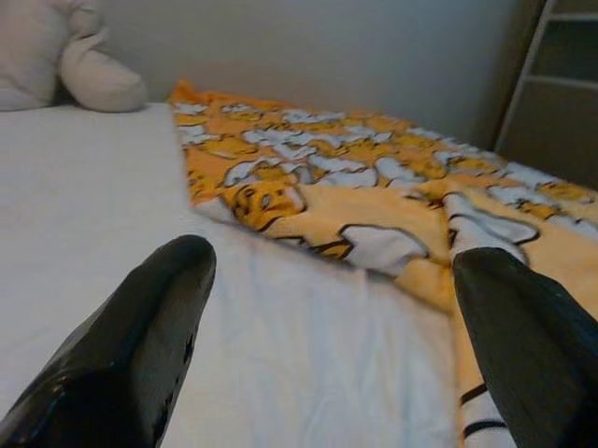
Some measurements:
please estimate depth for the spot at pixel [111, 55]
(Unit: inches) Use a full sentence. The distance from the camera to the spot at pixel [111, 55] is 42.1 in.
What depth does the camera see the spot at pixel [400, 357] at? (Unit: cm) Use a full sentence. In camera coordinates, the spot at pixel [400, 357] has a depth of 34.0 cm.
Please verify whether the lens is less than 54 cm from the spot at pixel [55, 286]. yes
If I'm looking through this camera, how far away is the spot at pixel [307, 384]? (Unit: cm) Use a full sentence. The spot at pixel [307, 384] lies at roughly 30.2 cm from the camera.
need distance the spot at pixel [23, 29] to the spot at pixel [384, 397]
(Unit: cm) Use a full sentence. As the crow flies, the spot at pixel [23, 29] to the spot at pixel [384, 397] is 113.4 cm.
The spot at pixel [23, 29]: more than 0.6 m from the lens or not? yes
